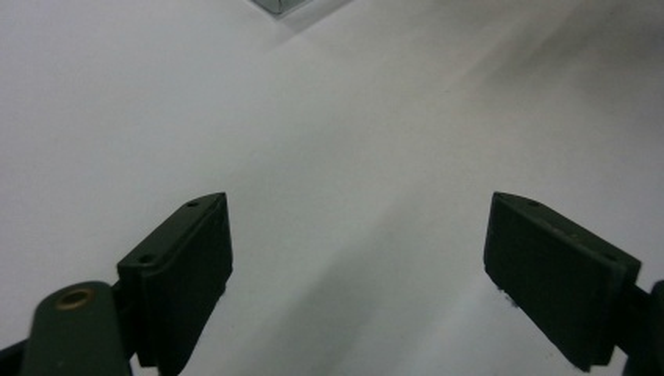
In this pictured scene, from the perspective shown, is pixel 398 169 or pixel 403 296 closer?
pixel 403 296

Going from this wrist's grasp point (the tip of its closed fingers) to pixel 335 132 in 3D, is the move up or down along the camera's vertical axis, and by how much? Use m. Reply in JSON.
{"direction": "up", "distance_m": 0.038}

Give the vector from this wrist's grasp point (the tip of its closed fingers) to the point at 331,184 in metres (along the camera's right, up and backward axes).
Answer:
(-0.010, 0.010, -0.057)

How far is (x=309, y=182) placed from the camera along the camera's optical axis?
0.171m

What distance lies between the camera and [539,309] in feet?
0.239

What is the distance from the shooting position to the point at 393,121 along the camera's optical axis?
0.189 metres

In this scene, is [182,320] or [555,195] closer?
[182,320]

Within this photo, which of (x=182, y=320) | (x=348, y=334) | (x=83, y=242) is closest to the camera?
(x=182, y=320)

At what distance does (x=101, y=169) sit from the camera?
6.97 inches

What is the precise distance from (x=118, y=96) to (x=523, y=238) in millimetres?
224

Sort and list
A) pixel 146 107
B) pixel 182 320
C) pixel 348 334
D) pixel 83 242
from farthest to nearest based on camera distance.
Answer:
pixel 146 107 → pixel 83 242 → pixel 348 334 → pixel 182 320

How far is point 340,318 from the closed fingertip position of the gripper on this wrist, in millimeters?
53

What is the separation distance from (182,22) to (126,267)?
0.226 metres

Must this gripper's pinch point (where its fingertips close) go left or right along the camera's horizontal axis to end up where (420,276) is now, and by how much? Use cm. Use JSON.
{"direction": "right", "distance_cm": 2.8}

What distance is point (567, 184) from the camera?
16.7 cm

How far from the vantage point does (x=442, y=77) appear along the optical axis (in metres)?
0.205

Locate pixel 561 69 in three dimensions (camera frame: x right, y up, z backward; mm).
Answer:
(140, 73, -206)

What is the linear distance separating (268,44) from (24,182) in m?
0.156

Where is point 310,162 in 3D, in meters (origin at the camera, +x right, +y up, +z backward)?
(-0.011, 0.014, -0.177)

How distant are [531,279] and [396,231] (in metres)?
0.084

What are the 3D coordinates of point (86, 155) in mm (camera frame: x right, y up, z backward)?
(-132, 18, -182)

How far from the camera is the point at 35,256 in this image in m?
0.155

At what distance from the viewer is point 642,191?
0.164 meters

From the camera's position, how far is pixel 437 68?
0.686ft

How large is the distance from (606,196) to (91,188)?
0.256 m
